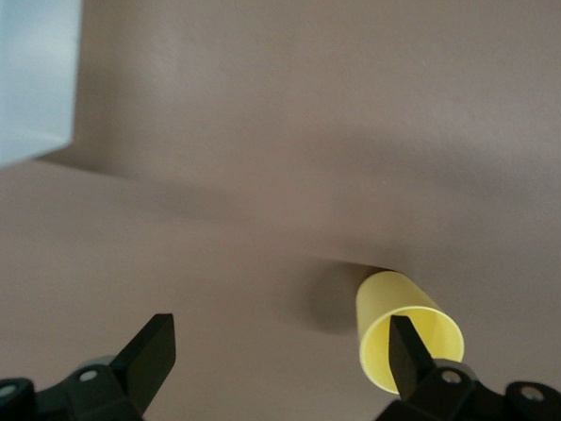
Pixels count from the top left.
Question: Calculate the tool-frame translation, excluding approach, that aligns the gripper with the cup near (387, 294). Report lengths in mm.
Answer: 75 mm to the right; 23 mm down

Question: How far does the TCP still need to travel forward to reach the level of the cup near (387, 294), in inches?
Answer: About 5 in

